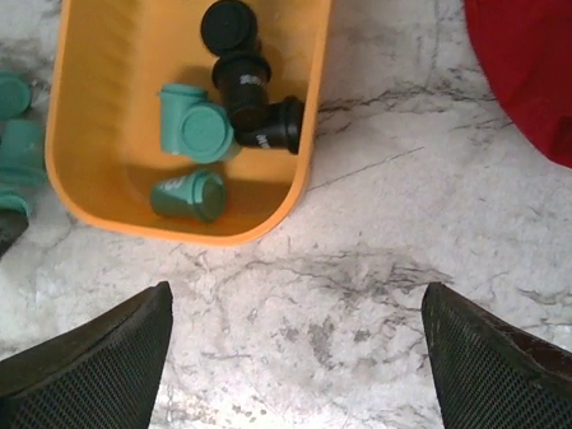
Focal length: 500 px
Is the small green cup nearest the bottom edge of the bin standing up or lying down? It is lying on its side.
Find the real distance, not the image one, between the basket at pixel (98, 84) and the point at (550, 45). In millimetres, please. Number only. 278
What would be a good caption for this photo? A gripper hovers over a marbled surface near a bin of small toy-like cups.
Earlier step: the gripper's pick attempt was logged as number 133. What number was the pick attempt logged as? Number 133
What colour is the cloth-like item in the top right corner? It is red.
